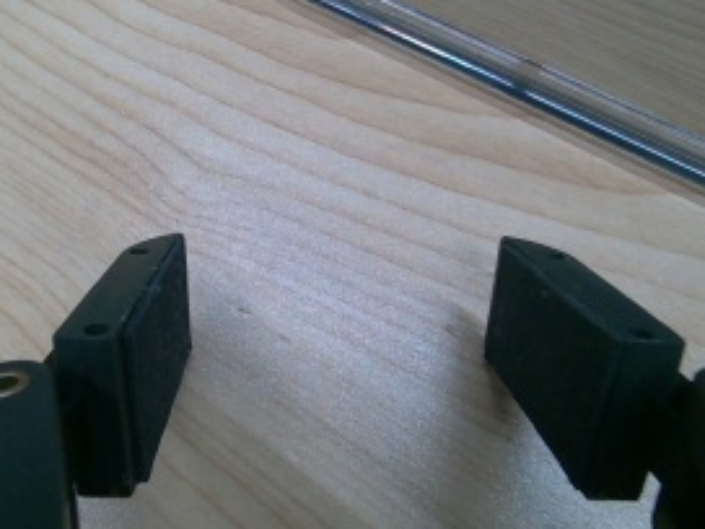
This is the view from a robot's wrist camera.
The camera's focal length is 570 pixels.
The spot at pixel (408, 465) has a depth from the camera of 9.8cm.
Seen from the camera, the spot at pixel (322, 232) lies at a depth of 11.9cm.
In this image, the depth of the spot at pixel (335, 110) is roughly 13.6cm.
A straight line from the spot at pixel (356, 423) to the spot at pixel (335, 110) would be 7.4cm long.
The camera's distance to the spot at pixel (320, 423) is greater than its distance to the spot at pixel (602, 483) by 3.0cm.
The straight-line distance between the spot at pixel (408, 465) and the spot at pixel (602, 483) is 3.6cm.
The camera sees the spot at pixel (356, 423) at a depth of 10.0cm.
